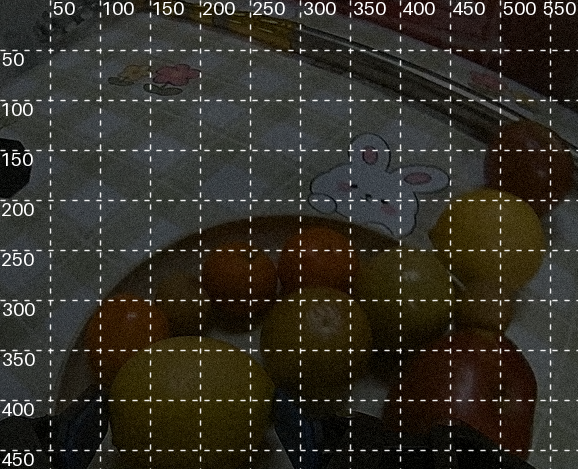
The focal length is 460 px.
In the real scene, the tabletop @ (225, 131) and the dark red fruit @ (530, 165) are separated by 21.0 centimeters, point to point.
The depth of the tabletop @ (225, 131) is 33.1 centimeters.
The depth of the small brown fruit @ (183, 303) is 19.8 centimeters.
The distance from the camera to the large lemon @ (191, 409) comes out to 11.8 centimeters.
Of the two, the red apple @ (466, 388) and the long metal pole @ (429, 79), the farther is the long metal pole.
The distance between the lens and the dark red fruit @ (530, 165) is 25.6 centimeters.
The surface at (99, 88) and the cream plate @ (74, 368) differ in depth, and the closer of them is the cream plate @ (74, 368).
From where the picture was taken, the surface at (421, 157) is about 32.4 centimeters away.
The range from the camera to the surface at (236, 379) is 12.8 centimeters.
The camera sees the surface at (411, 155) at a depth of 32.4 centimeters.
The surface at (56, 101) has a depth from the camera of 36.2 centimeters.
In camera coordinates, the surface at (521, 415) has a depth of 14.6 centimeters.
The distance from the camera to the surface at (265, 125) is 33.8 centimeters.
